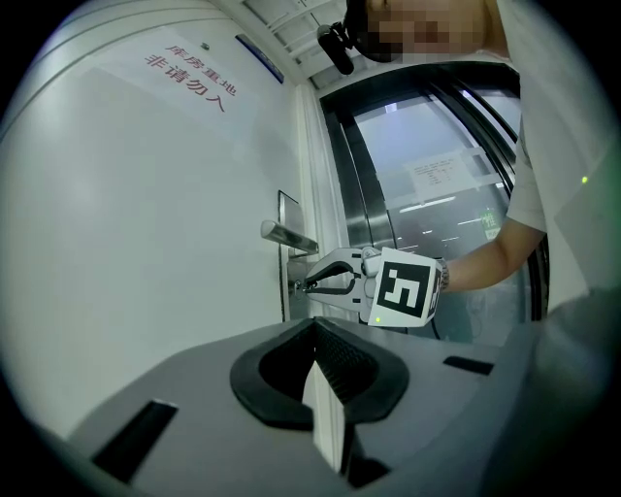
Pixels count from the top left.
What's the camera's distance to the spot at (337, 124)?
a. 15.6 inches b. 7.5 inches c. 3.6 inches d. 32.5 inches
d
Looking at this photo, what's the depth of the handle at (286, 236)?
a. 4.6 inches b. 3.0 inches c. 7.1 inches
c
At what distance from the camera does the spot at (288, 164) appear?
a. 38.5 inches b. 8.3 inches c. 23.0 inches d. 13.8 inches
d
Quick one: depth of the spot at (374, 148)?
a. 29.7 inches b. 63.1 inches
a
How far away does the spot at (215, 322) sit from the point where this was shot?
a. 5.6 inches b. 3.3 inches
a
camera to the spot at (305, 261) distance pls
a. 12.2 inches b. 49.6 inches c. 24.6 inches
a
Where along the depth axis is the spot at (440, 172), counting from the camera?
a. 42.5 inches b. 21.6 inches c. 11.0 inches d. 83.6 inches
b
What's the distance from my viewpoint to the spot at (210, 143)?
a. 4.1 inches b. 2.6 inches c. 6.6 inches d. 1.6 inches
c
